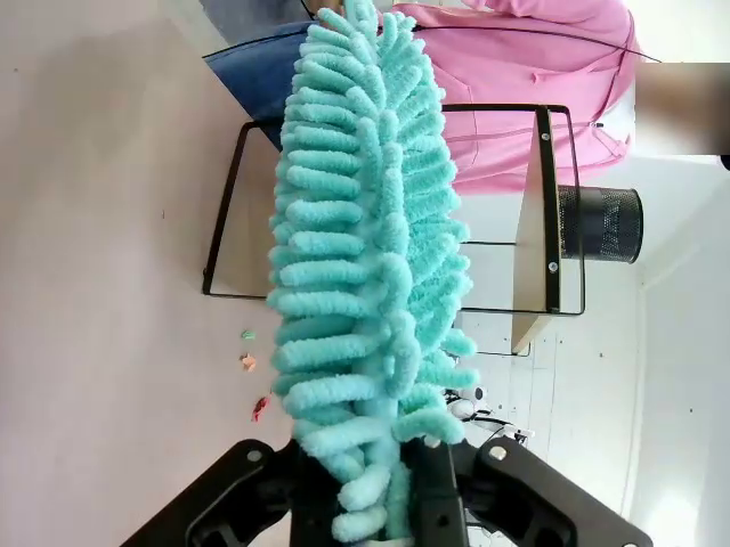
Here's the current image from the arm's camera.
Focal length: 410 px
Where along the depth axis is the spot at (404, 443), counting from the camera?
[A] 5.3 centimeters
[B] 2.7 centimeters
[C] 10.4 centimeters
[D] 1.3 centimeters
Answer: C
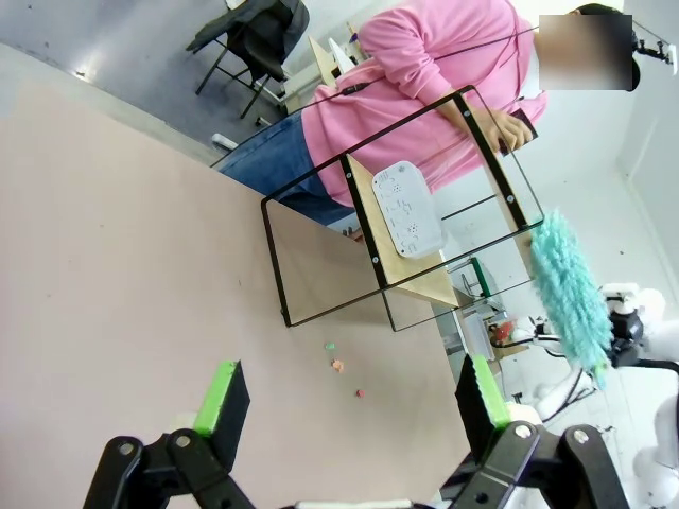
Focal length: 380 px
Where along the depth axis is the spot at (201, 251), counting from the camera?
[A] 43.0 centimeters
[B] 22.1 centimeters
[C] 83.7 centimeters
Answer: A
